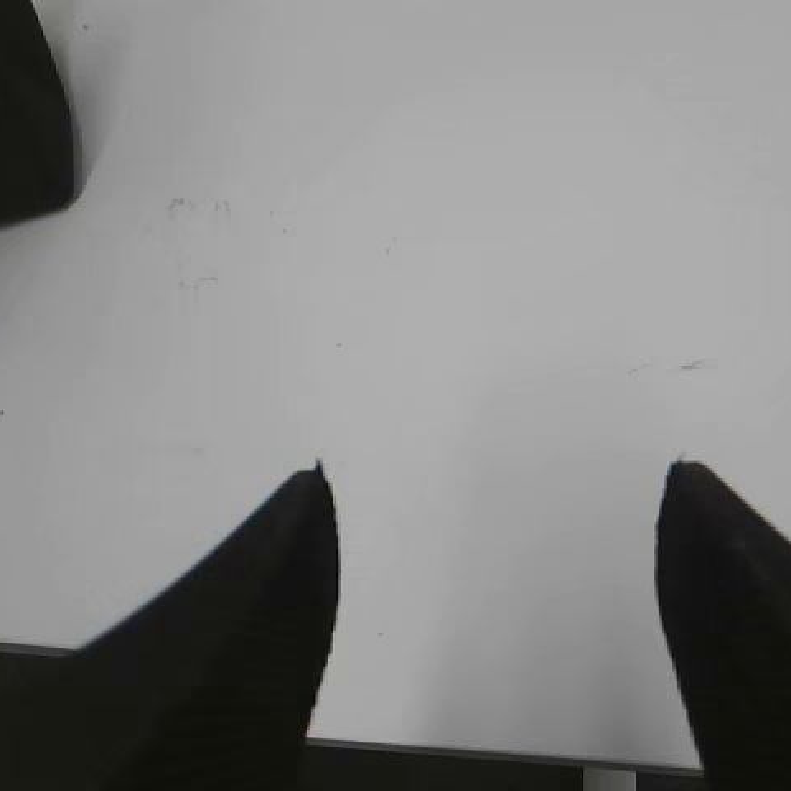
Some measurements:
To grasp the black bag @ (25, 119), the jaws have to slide left.
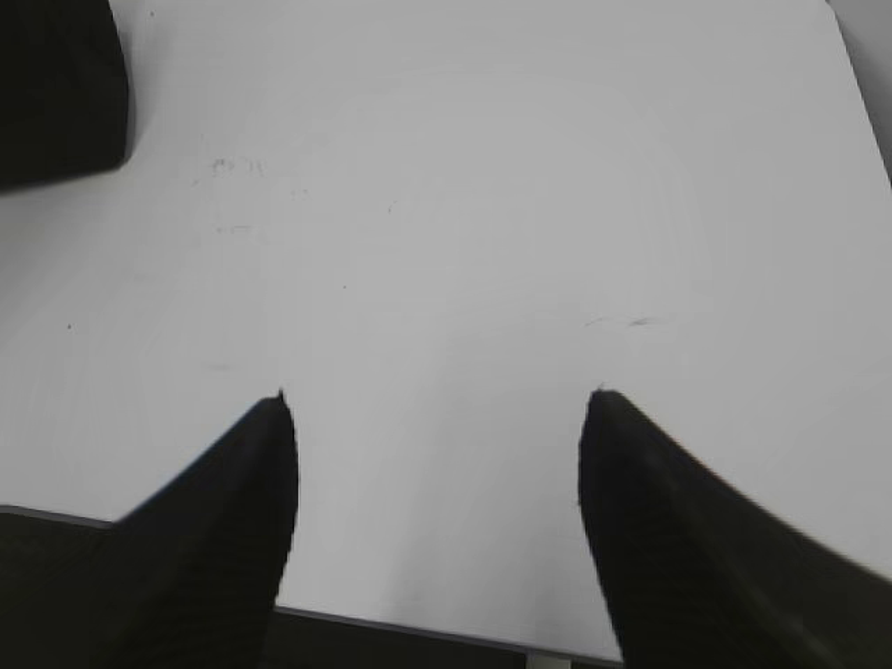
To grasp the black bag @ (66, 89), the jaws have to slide left.
